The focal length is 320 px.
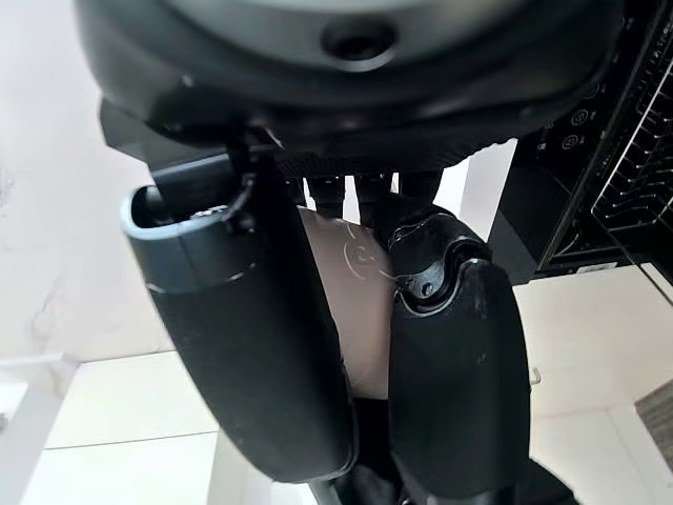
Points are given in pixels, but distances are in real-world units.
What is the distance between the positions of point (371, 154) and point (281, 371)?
0.051 meters

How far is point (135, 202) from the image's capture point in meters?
0.060

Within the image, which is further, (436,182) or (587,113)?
(587,113)

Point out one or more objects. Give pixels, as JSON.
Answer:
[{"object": "cup", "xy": [358, 300]}]

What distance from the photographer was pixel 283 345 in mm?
68

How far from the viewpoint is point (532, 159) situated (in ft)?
1.133

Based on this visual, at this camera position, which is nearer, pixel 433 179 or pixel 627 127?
pixel 433 179

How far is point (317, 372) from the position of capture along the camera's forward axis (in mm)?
75

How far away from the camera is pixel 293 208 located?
71 millimetres

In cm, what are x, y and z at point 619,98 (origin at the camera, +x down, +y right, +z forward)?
(-15.9, 27.5, 30.1)

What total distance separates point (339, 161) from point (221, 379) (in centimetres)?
5.7

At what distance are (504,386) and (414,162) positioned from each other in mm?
66

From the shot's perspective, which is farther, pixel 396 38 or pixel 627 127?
pixel 627 127

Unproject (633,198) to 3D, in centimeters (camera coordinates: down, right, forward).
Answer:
(-8.6, 39.8, 41.8)

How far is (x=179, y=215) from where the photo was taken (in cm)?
6.0

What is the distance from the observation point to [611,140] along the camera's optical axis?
0.340 metres

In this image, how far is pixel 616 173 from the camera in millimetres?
386

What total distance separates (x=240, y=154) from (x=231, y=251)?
0.060ft
